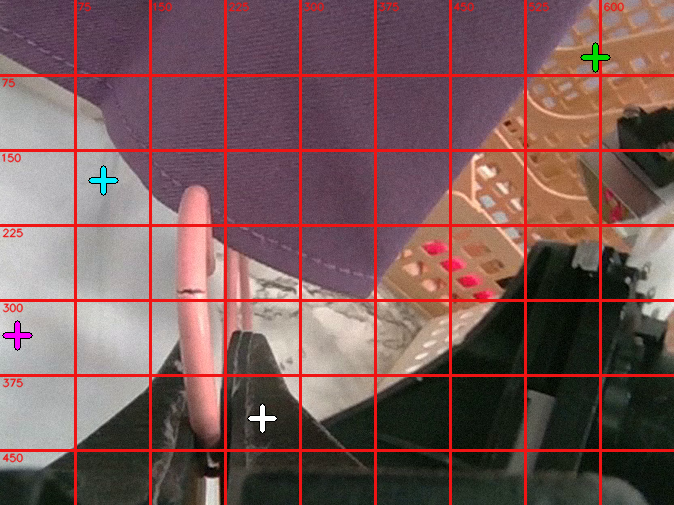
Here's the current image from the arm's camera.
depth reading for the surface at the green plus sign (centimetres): 61.6
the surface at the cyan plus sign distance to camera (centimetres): 30.7
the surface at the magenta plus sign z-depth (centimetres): 25.2
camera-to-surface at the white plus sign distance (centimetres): 9.5
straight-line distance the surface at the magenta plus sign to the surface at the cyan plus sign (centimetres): 8.6
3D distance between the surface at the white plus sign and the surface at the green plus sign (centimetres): 59.8
